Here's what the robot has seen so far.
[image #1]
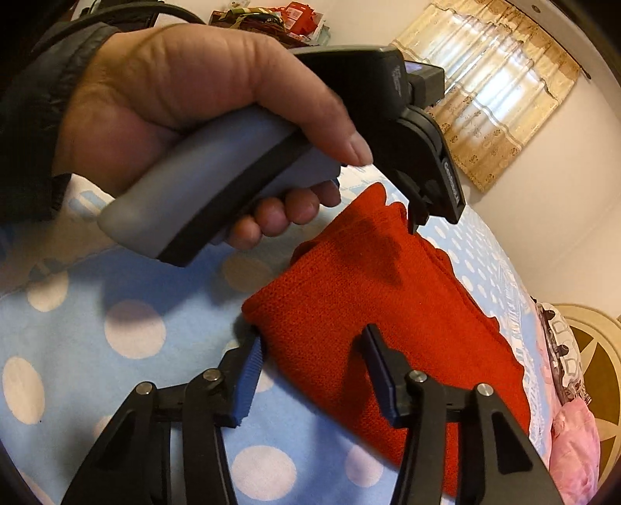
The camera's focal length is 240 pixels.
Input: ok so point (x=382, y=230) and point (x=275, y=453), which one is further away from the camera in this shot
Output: Point (x=382, y=230).
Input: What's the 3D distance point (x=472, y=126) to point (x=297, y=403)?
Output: 214.4 cm.
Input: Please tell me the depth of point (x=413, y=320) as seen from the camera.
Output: 16.1 cm.
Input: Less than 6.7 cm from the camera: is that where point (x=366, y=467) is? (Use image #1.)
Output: No.
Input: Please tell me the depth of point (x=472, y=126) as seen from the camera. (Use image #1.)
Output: 132.9 cm.
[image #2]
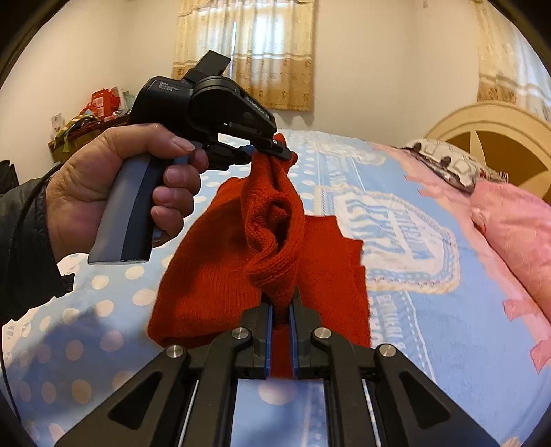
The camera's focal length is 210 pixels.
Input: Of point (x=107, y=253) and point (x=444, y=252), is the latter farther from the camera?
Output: Yes.
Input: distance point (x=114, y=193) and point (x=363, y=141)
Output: 130.1 cm.
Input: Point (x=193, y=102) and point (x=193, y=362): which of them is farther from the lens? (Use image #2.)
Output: Point (x=193, y=102).
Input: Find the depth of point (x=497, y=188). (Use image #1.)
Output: 144.7 cm.
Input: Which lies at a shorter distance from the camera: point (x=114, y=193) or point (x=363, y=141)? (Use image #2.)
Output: Point (x=114, y=193).
